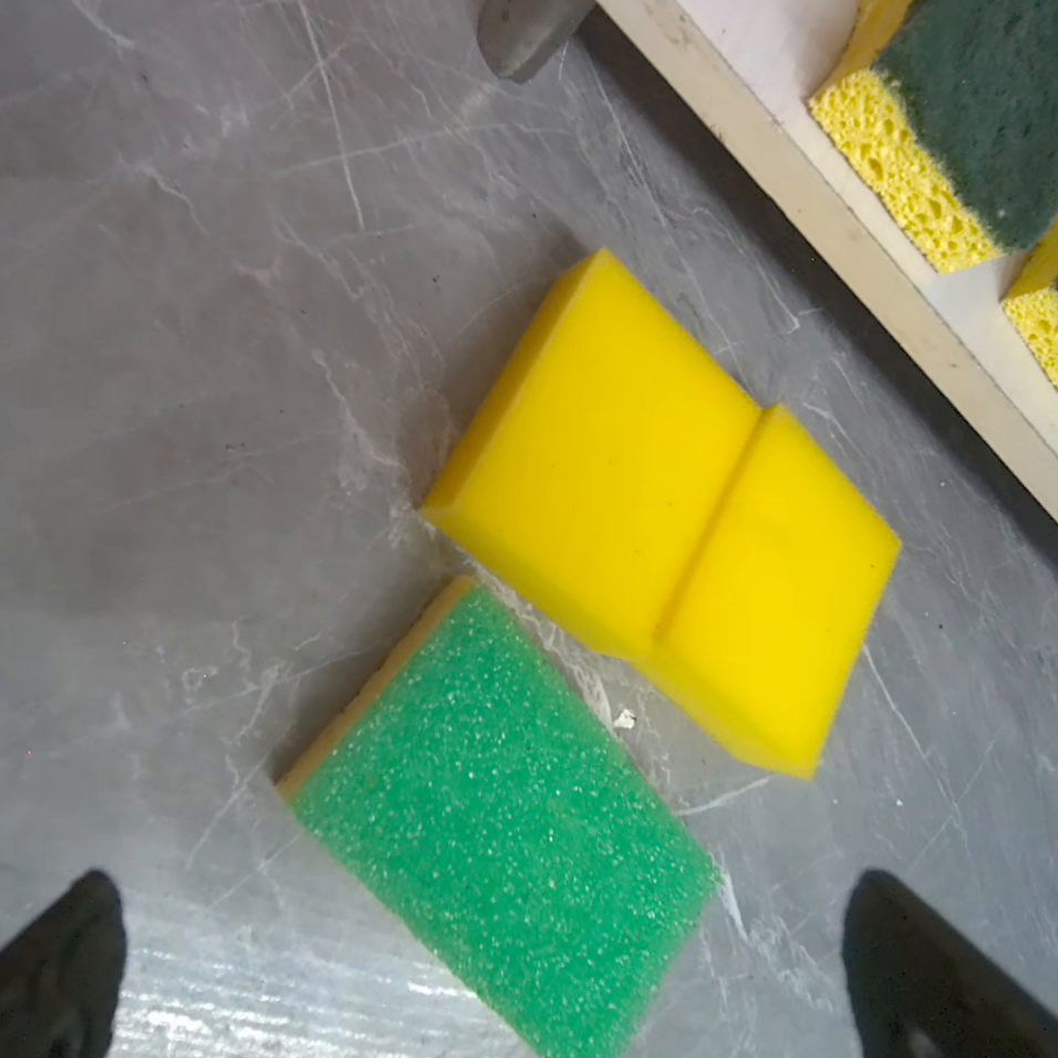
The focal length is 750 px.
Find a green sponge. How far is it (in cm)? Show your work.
Location: (466, 785)
Edge pixels: (424, 943), (618, 745)
Size in the image = sqrt((618 - 424)**2 + (943 - 745)**2) = 277 px
Physical size ~ 6.8 cm
Distance from the camera = focal length * physical size / size in the image = 750 * 6.8 / 277 = 18.4 cm
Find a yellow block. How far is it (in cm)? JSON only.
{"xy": [792, 567], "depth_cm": 23.1}
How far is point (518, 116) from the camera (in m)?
0.231
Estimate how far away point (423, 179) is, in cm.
21.5
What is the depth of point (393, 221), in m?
0.210
